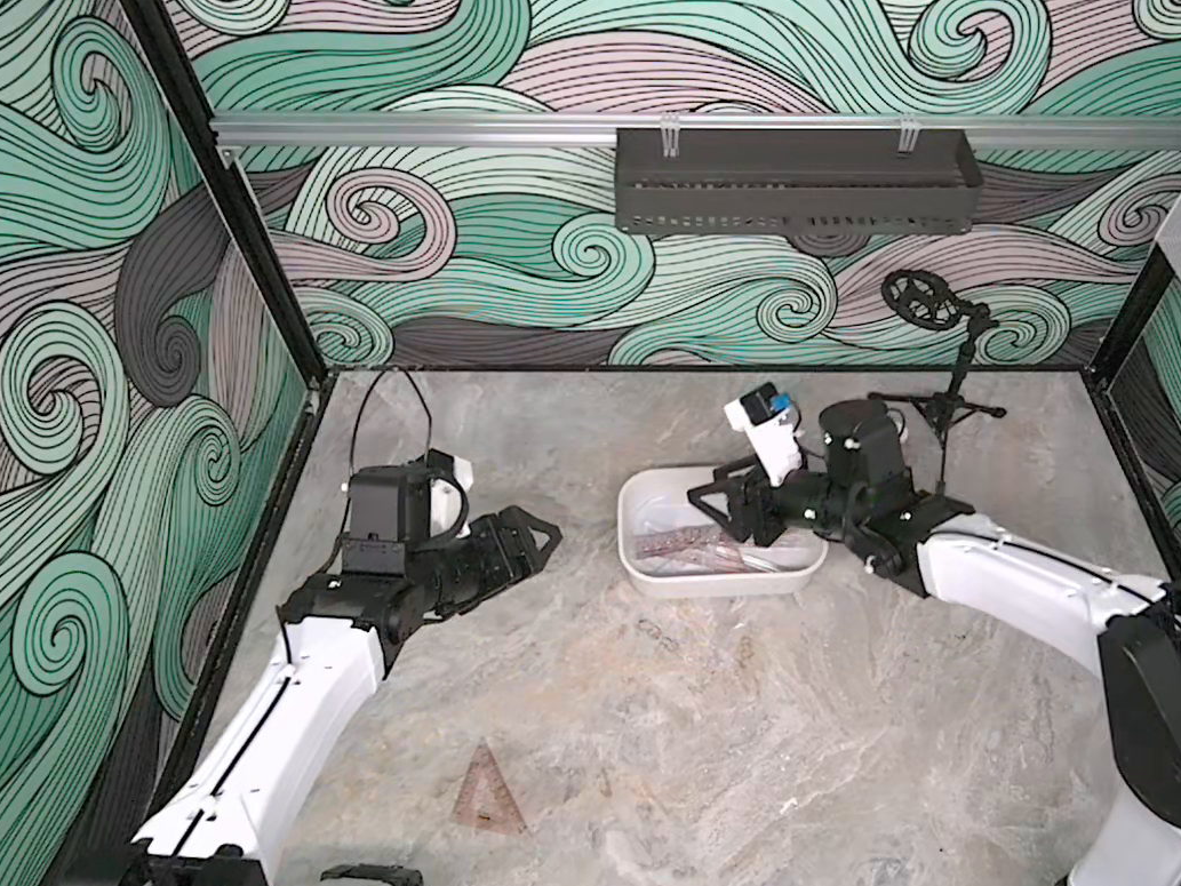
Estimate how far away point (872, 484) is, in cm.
70.5
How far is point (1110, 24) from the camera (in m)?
0.901
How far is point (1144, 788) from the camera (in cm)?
50.5
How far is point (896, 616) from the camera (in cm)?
98.1
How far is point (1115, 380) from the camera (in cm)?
126.1
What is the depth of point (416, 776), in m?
0.861
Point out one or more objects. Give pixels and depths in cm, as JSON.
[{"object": "black tripod microphone stand", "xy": [930, 301], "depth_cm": 98.4}, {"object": "pink small triangle ruler", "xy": [486, 797], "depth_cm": 84.6}]
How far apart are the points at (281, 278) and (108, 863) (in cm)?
88.4
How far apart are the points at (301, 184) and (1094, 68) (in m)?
0.954
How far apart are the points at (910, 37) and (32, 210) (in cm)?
88.0
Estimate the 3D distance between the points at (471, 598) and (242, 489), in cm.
50.5
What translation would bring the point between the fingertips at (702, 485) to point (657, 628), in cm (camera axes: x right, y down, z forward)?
-4.8, 17.2, 9.6
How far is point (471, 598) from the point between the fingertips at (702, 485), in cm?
26.3
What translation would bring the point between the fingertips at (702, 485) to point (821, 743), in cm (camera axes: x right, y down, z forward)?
12.6, 27.4, 0.8
